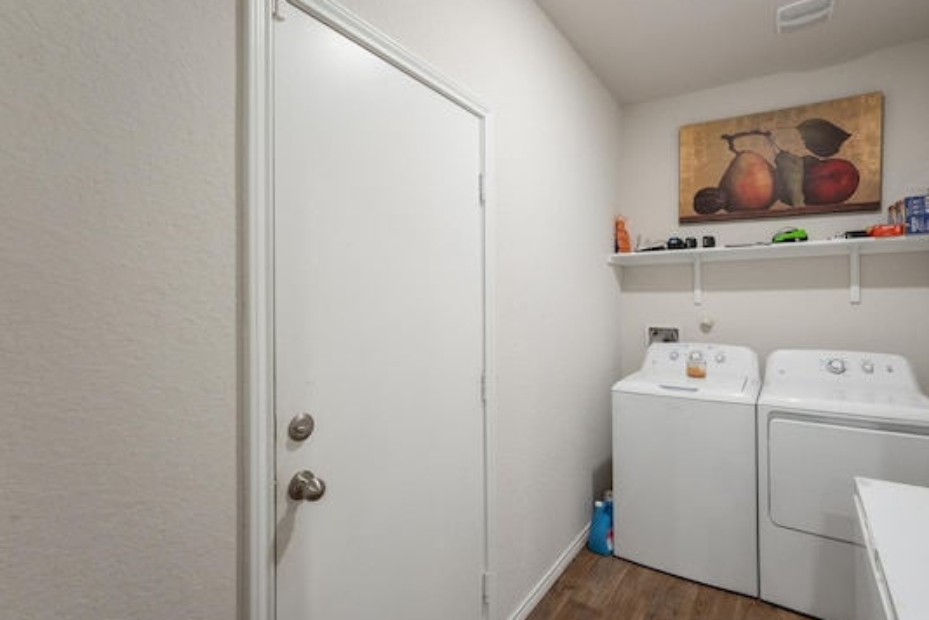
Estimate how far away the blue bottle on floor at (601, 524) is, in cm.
234.8
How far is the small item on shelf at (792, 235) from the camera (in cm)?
237.1
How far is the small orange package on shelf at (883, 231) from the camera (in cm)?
212.2
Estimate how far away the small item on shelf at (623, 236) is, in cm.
284.6
